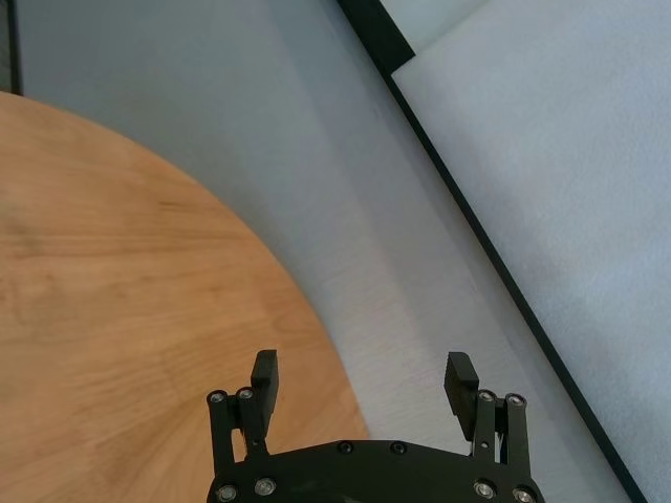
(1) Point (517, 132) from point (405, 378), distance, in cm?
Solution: ~33.4 centimeters
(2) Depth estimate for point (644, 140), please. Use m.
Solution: ~0.428 meters
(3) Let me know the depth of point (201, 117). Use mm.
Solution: ~818 millimeters
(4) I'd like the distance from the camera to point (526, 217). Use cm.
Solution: ~47.5 centimeters
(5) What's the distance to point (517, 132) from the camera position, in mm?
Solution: ~495 millimeters
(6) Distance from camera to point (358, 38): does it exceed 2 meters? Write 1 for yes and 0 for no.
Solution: 0
